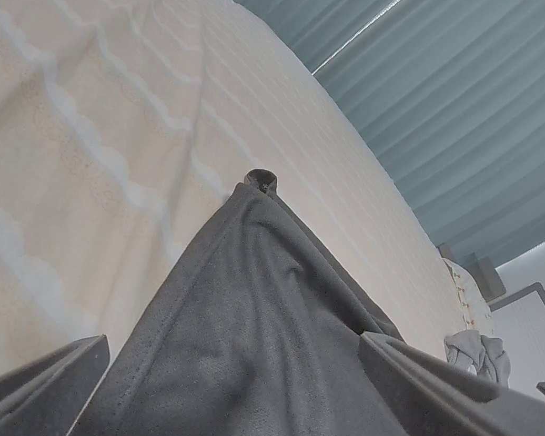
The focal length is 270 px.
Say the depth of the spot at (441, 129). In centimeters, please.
Estimated at 138.8 cm.
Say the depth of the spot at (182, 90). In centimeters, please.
Estimated at 23.9 cm.
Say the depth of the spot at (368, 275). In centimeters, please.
Estimated at 37.5 cm.
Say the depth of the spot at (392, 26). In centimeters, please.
Estimated at 122.3 cm.
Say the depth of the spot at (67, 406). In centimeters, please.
Estimated at 5.5 cm.
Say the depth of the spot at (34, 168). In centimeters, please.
Estimated at 10.4 cm.
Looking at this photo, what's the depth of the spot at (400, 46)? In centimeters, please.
The spot at (400, 46) sits about 126.2 cm away.
